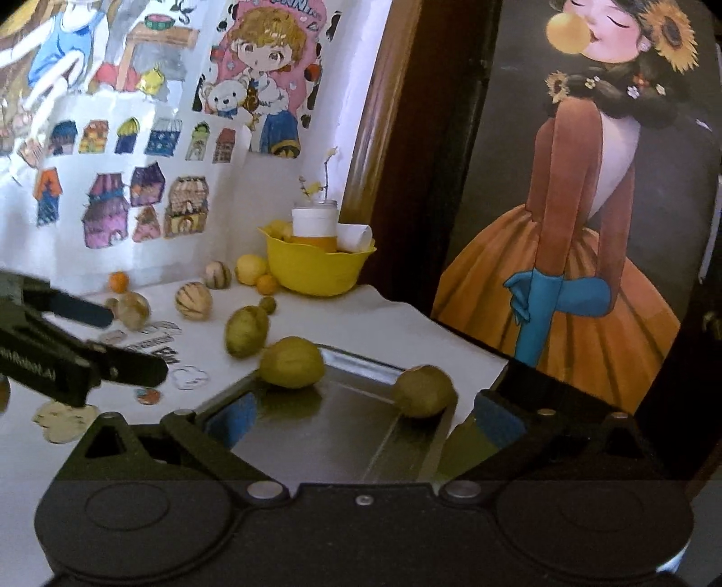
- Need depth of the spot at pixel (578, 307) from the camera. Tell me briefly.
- The camera is 63.5 cm from the spot at pixel (578, 307).
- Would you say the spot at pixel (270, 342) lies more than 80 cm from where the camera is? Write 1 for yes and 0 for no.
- 0
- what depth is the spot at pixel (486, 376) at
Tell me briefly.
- Looks like 46.1 cm.
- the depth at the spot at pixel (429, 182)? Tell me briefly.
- Looks like 78.8 cm.
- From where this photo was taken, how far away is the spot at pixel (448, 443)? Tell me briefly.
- Maybe 31.8 cm.
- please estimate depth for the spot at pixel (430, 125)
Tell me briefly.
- The depth is 69.6 cm.
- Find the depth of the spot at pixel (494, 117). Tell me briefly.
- The camera is 65.6 cm from the spot at pixel (494, 117).
